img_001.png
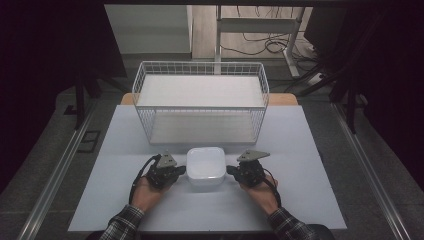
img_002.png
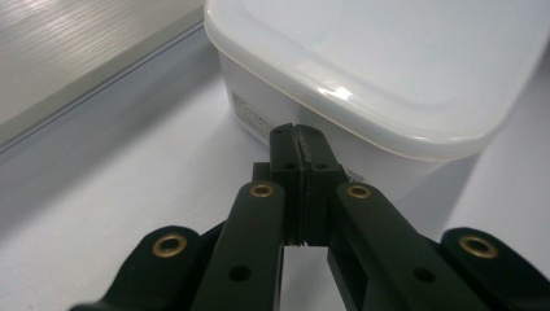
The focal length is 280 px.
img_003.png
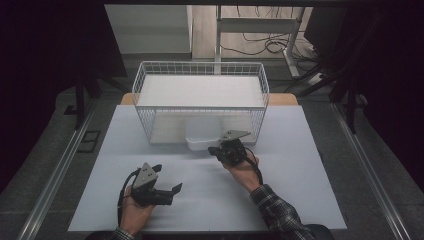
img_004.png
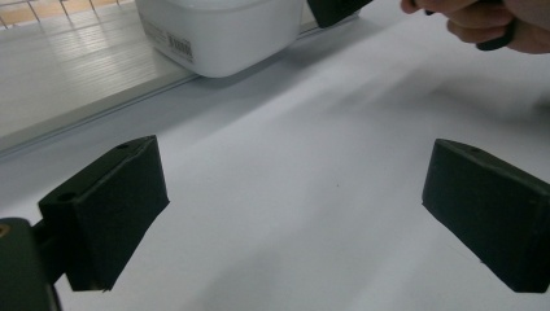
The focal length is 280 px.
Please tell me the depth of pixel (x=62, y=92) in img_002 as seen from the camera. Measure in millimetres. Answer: Somewhere near 146 mm.
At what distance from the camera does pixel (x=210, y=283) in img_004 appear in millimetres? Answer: It's about 137 mm away.
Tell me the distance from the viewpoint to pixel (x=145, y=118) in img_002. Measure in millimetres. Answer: Maybe 156 mm.
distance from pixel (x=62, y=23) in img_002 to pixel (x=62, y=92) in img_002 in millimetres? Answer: Close to 56 mm.
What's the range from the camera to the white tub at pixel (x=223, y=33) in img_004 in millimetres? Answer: Somewhere near 197 mm.
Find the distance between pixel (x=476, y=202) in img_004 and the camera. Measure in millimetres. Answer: I'd say 77 mm.
